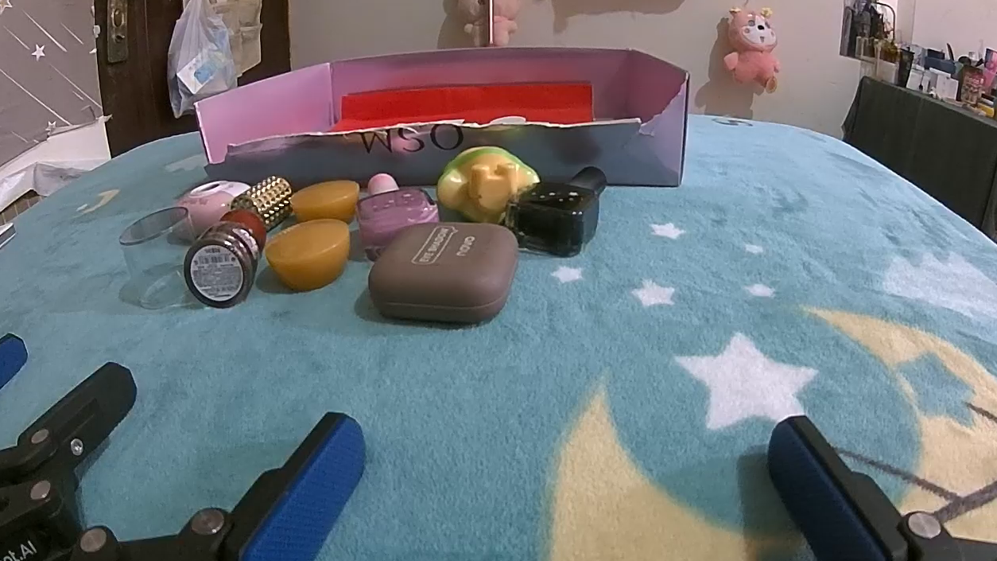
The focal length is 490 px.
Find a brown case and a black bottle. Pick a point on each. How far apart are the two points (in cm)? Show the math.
Brown case: at (448, 270), depth: about 15.4 cm
Black bottle: at (554, 216), depth: about 19.6 cm
Gap in the image plane: about 4.0 cm
Depth gap = 19.6 - 15.4 = 4.2 cm
Straight-line distance = sqrt(gap in the image plane^2 + depth gap^2) = sqrt(4.0^2 + 4.2^2) = 5.8 cm
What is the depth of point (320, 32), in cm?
124.2
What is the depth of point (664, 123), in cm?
25.7
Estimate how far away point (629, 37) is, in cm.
126.8
